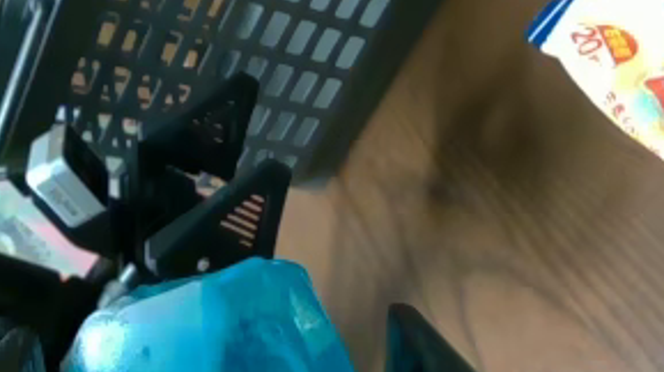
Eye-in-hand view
Q: Need to know if point (14, 79) is further from the camera than point (619, 33). Answer in JSON.
A: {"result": true}
Q: Point (660, 315) — depth? Give it in millimeters. Answer in JSON.
A: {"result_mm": 383}
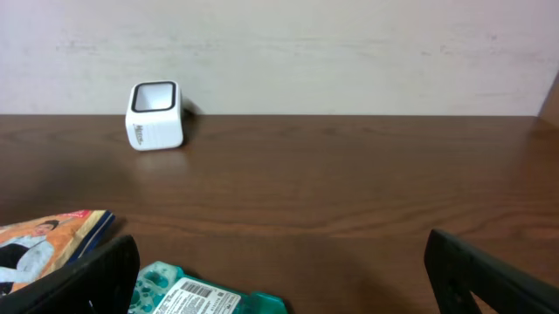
Q: Need to know if point (155, 225) is further from the camera than point (79, 23). Answer in JSON.
A: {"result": false}
Q: Point (341, 182) — depth? Give it in millimeters. Answer in JSON.
A: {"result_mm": 398}
